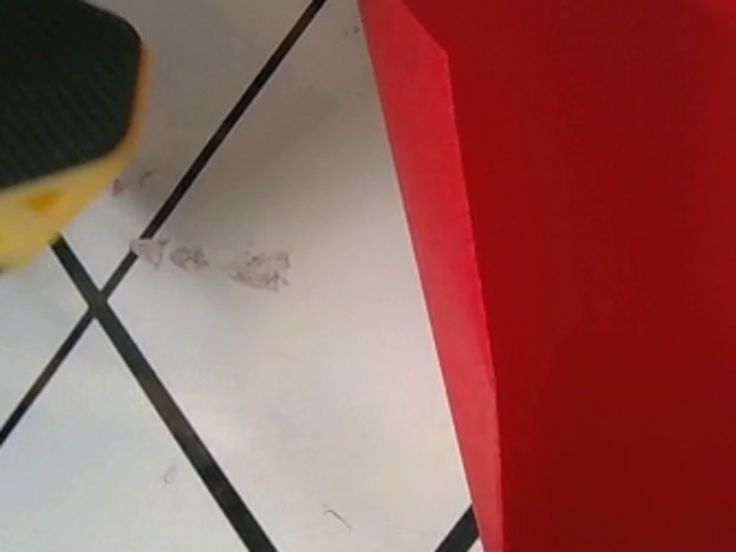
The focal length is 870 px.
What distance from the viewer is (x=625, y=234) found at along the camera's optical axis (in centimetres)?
11.0

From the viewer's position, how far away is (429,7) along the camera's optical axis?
0.480ft

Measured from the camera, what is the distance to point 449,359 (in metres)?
0.124

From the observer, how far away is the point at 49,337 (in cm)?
19.3

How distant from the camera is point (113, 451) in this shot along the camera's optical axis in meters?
0.166

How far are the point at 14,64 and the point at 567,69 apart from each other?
0.071m

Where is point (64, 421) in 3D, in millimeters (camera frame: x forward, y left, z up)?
(179, 59, -29)

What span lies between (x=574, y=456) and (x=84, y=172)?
65 millimetres

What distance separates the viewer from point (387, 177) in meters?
0.147

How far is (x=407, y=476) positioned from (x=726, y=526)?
0.154 ft

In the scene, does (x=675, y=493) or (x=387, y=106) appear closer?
(x=675, y=493)

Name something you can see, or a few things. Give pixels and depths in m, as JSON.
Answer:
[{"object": "folded red paper", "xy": [668, 212], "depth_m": 0.108}]

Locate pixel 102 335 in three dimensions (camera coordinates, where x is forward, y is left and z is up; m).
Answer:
(0.182, 0.052, -0.012)

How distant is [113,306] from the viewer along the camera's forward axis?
0.599 feet

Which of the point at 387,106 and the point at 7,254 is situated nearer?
the point at 7,254

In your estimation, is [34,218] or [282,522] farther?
[282,522]

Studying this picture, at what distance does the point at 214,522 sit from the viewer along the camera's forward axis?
0.469ft

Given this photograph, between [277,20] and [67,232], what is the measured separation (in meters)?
0.068
